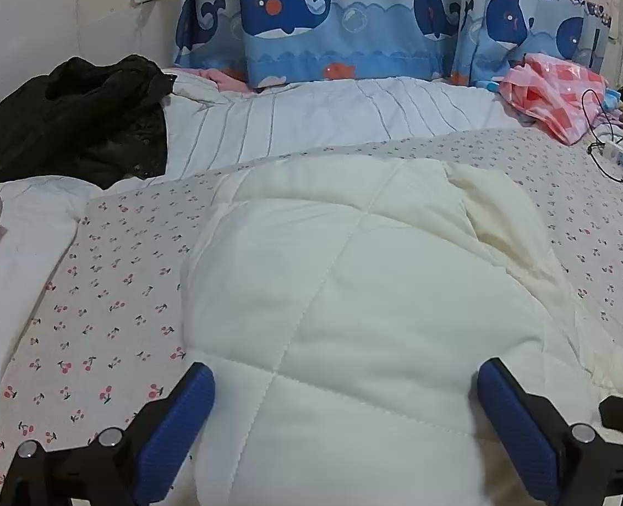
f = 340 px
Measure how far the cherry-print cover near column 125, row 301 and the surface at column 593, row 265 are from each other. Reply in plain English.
distance from the cherry-print cover near column 125, row 301 to the surface at column 593, row 265 is roughly 21.4 in

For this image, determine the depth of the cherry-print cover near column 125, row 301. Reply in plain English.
From the lens, the cherry-print cover near column 125, row 301 is about 12.8 in away.

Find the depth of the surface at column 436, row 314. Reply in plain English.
The distance between the lens and the surface at column 436, row 314 is 4.7 in.

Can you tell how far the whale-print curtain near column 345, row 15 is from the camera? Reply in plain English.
The depth of the whale-print curtain near column 345, row 15 is 32.9 in.

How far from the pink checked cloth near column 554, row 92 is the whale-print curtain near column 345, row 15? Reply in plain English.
Between the whale-print curtain near column 345, row 15 and the pink checked cloth near column 554, row 92, the distance is 25.2 in.

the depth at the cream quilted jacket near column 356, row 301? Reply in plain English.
The camera depth at the cream quilted jacket near column 356, row 301 is 4.7 in.

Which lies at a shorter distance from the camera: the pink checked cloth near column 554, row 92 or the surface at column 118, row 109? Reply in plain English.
In the depth comparison of the pink checked cloth near column 554, row 92 and the surface at column 118, row 109, the closer one is the surface at column 118, row 109.

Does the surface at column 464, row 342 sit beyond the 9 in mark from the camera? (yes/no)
No

